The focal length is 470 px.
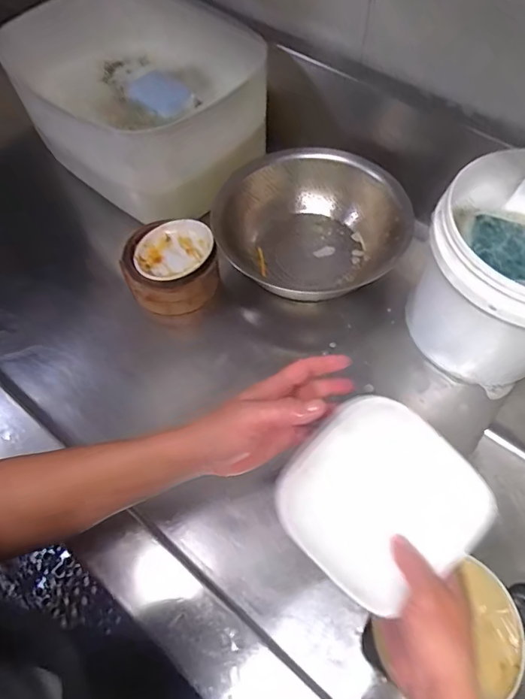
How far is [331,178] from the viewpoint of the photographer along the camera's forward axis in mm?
726

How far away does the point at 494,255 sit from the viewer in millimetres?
517

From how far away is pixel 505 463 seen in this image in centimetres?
87.1

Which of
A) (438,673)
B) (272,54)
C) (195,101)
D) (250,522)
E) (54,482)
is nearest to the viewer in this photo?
(438,673)

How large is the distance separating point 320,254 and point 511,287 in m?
0.308

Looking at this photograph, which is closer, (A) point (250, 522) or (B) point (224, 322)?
(A) point (250, 522)

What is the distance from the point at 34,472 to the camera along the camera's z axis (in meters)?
0.411

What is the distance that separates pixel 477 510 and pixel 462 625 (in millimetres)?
88

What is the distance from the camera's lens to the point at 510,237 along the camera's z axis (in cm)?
52.1

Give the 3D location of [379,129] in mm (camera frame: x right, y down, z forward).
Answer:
(181, -341, 726)

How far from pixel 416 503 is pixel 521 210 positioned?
370 mm

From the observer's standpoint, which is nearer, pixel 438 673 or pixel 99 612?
pixel 438 673

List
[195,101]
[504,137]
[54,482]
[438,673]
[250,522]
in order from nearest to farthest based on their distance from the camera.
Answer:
[438,673], [54,482], [250,522], [504,137], [195,101]

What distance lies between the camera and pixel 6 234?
0.938 metres

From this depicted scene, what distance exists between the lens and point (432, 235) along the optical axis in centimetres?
52.3

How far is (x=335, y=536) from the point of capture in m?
0.411

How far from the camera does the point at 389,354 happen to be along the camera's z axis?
0.669 metres

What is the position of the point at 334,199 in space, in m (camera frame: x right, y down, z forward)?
(0.114, -0.237, 0.741)

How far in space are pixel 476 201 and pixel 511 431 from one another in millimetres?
566

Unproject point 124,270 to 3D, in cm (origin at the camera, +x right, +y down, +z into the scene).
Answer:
(-18.9, -10.9, 64.3)

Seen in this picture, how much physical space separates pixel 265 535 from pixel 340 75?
64.6 cm

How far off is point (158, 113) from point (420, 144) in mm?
427

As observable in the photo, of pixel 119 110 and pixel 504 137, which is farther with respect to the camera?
pixel 119 110
